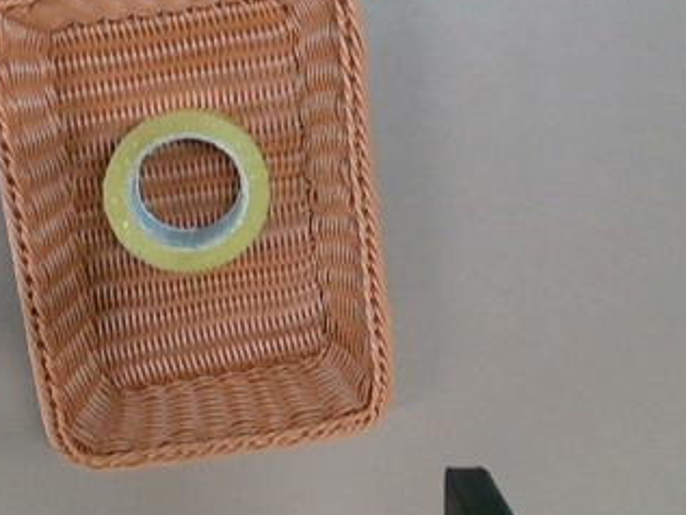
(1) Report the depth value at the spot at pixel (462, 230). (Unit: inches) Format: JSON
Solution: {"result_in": 25}
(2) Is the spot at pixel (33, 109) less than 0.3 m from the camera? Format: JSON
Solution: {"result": false}
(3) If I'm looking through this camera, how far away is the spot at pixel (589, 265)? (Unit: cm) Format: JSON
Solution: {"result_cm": 66}
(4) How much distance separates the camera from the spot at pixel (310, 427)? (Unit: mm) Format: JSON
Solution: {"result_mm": 604}
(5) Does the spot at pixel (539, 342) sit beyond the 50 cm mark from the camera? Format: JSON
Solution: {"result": true}
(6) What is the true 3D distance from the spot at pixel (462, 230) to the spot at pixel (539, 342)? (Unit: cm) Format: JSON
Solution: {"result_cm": 11}
